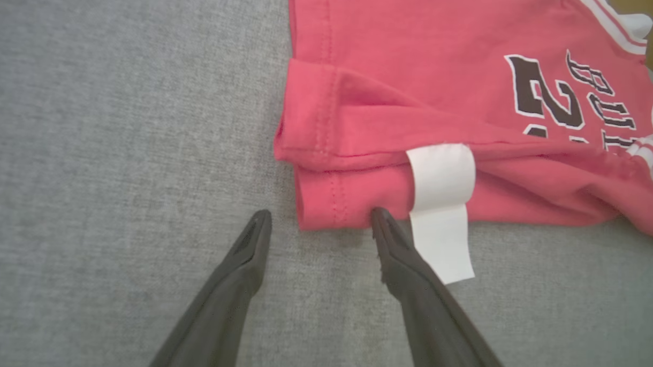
> Roughly how far is the point at (75, 191) from the point at (585, 325) in the actual scene (mm)? Use a full sentence.
distance from the point at (75, 191) to the point at (585, 325) is roughly 271 mm
> Identify whichever of the point at (52, 132) and the point at (585, 325) lies farther from the camera. Use a full sentence.
Ranking the point at (52, 132) and the point at (585, 325) by depth, the farther comes out as the point at (585, 325).
> From the camera, how far is the point at (358, 182) (mm)? Use a full sentence.
The z-distance from the camera to the point at (358, 182) is 105 mm.
> please estimate depth for the point at (382, 231)
I need it in mm. Use a full sentence.
Along the camera's viewing axis, the point at (382, 231) is 91 mm out.
